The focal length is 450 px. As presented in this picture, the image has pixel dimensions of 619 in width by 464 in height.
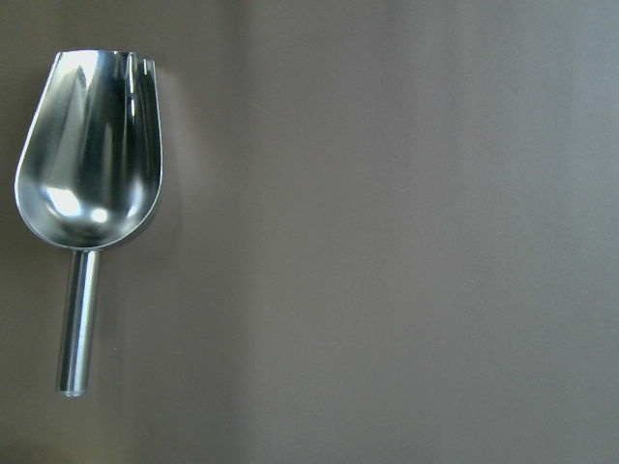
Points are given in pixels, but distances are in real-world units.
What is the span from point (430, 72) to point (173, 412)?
31.9 centimetres

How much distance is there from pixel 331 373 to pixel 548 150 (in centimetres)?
23.0

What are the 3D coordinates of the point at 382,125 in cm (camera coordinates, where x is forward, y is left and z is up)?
(32.7, -5.3, 7.7)

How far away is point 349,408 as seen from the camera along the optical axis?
0.34 metres

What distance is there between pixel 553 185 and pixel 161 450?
0.36m

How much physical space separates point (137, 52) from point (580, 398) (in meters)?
0.42

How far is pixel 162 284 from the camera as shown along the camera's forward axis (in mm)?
338

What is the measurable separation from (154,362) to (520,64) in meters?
0.35

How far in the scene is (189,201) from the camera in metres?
0.33

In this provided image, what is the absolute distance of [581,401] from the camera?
1.095ft

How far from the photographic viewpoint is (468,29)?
32.2cm

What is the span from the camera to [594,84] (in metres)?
0.32

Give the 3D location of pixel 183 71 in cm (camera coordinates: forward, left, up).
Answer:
(32.8, 9.4, 11.7)

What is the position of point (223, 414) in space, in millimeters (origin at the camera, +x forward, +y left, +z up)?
(342, 66, -140)

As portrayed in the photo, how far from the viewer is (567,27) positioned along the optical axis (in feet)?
1.05

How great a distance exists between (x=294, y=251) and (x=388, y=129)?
4.48 inches

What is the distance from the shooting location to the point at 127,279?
338 millimetres

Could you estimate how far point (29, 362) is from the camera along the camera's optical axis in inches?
13.50

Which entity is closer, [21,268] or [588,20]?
[588,20]
